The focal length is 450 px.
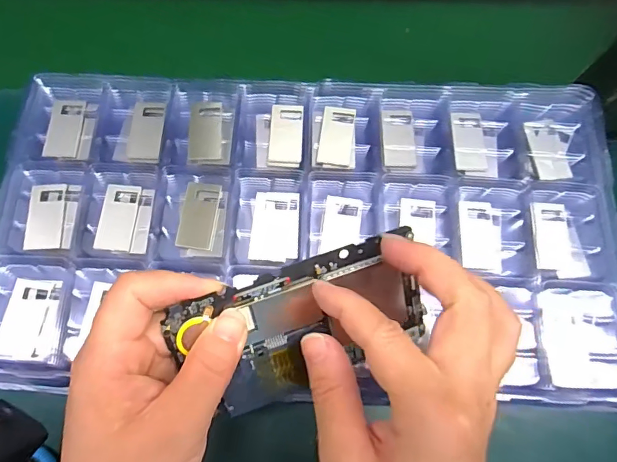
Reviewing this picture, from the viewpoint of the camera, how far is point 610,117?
1.192ft

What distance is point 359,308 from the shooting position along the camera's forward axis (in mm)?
191

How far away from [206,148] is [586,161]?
25.2 cm

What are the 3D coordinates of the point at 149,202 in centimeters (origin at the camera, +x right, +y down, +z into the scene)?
(-10.3, -1.8, 28.4)

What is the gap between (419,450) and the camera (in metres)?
0.167

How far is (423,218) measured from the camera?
0.292 m

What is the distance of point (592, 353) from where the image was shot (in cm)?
28.1

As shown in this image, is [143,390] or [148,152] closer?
[143,390]

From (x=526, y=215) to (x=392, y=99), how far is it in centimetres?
11.6

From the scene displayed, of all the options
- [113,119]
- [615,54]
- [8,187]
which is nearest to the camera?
[8,187]

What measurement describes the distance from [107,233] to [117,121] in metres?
0.082

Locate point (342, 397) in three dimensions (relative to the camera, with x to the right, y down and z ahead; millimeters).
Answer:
(14, 69, 189)

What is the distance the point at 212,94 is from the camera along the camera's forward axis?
311 millimetres

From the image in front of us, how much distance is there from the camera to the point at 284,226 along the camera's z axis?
0.936 feet

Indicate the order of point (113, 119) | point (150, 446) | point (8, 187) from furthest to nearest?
point (113, 119)
point (8, 187)
point (150, 446)

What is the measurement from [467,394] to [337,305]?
6.0 centimetres

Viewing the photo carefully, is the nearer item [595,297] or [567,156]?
[595,297]

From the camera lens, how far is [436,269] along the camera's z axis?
0.190 meters

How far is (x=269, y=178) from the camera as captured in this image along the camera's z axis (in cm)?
29.4

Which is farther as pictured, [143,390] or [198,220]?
[198,220]

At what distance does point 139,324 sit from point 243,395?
0.215ft

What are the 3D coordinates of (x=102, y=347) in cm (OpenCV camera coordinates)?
(-8.3, 4.7, 17.6)

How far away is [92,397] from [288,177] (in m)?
0.175
